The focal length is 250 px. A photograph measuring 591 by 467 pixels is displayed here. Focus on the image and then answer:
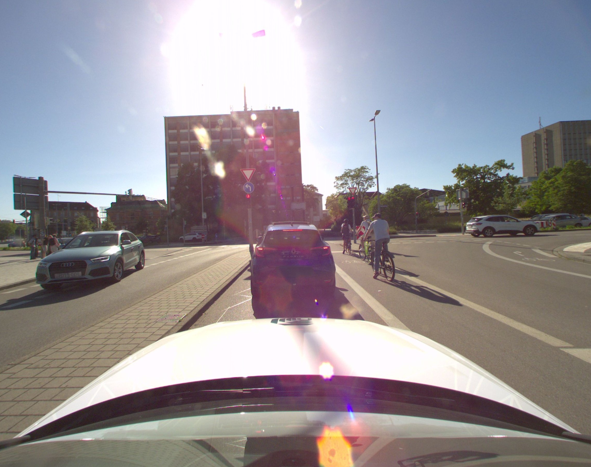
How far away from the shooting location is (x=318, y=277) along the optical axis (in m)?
4.98

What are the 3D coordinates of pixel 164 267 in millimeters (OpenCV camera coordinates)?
(-5331, 1353, 10066)

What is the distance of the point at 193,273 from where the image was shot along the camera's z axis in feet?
25.0

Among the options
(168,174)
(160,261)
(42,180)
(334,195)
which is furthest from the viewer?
(168,174)

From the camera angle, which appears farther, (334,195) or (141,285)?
(334,195)

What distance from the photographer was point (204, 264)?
9.99 metres

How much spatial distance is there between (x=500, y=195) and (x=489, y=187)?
2219mm

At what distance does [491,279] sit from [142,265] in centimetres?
1190

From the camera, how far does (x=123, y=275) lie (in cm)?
779

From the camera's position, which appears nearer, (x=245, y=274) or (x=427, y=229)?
(x=245, y=274)

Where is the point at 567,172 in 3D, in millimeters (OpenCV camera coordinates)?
(51310, -11405, 48830)

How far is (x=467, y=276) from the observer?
23.3 feet

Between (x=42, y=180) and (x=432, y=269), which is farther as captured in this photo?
(x=42, y=180)

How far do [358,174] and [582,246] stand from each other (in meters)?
56.2

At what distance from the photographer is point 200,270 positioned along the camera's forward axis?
809 centimetres

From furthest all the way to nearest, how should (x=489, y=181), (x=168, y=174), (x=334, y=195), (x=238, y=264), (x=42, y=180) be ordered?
(x=168, y=174) → (x=334, y=195) → (x=489, y=181) → (x=42, y=180) → (x=238, y=264)

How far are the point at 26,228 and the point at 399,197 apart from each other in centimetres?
6284

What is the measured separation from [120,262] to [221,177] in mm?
44786

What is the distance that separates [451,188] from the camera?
48.3m

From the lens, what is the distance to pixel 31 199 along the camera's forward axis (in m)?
18.3

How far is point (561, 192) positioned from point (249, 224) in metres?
59.5

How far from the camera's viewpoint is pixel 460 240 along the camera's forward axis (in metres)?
16.7

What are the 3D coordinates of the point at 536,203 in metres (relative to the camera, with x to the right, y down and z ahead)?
(43.32, -5.38, 46.61)
